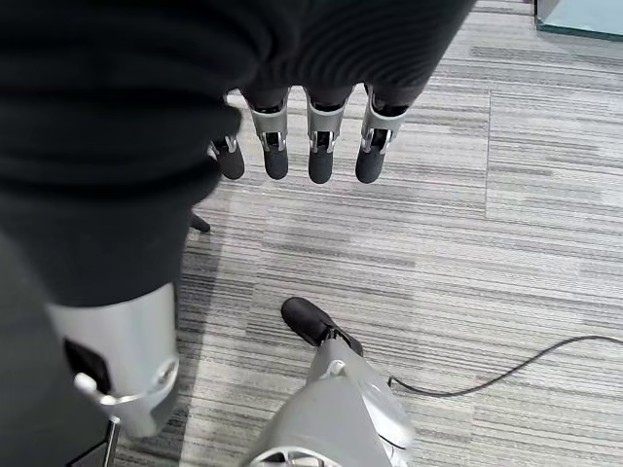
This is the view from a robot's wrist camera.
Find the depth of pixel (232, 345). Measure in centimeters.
Estimated at 60.2 cm.
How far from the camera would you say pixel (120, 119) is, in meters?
Looks like 0.044 m.
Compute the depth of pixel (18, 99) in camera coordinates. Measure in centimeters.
4.0 cm or so.
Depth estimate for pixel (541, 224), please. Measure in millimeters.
It's about 594 mm away.
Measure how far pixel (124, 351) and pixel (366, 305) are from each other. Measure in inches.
Approximately 22.1 in.
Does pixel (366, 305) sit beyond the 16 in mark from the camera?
Yes
